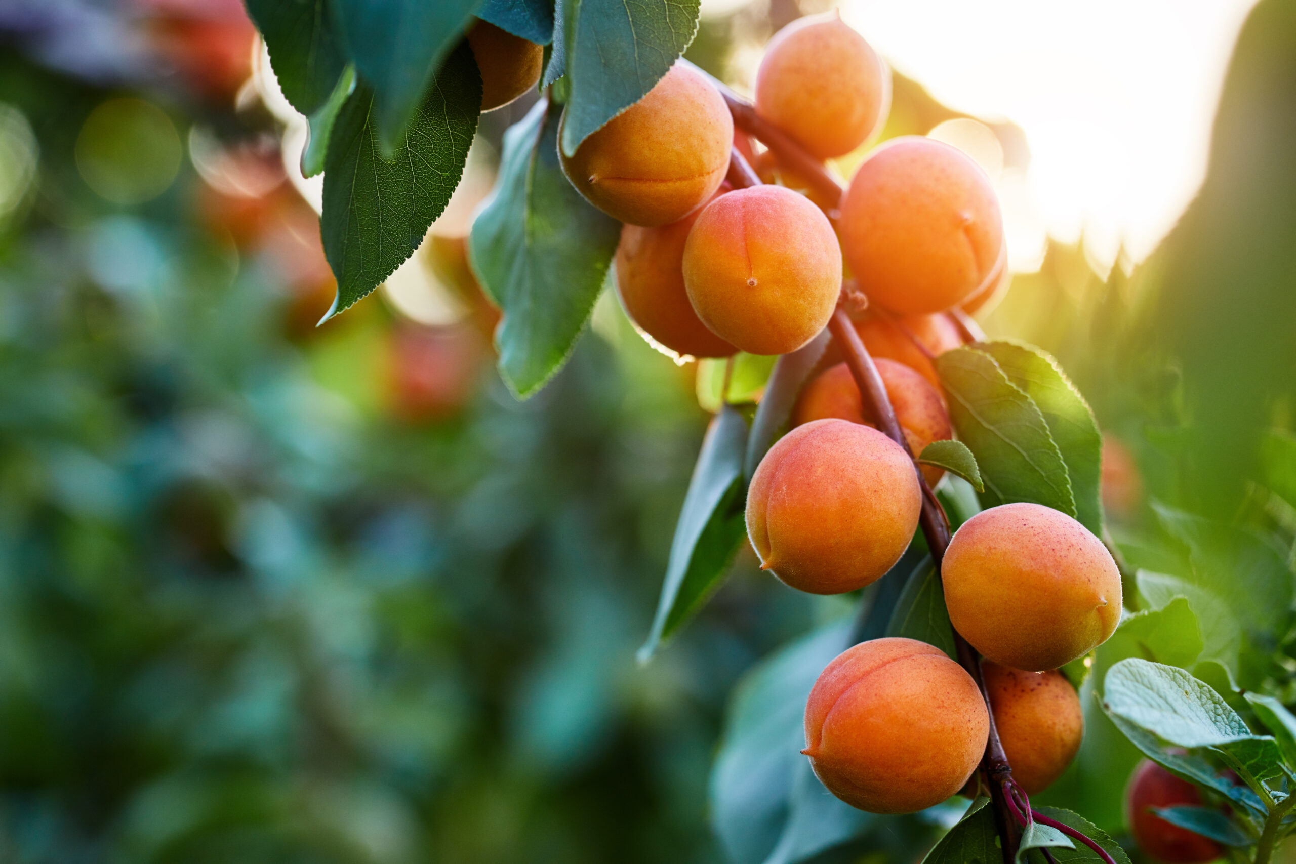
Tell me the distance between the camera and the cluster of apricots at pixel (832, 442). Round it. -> 31cm
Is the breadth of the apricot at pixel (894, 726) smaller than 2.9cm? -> nope
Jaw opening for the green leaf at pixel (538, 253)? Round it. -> 4cm
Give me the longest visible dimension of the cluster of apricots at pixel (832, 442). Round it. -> 20cm
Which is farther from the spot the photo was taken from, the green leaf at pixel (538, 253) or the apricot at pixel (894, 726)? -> the green leaf
